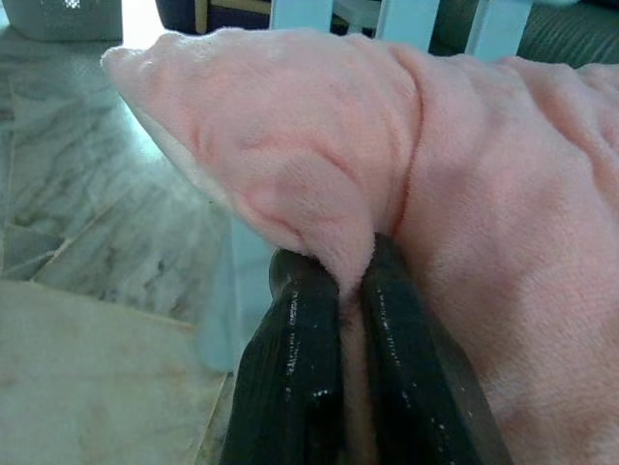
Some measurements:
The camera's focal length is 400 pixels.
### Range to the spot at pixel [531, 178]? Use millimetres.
88 mm

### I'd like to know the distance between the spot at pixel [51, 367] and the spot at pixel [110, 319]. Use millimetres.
93 mm

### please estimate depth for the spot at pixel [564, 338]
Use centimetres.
6.8 cm

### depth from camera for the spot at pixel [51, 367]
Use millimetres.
515 mm

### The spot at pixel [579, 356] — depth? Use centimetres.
6.7 cm

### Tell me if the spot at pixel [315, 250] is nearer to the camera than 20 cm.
yes

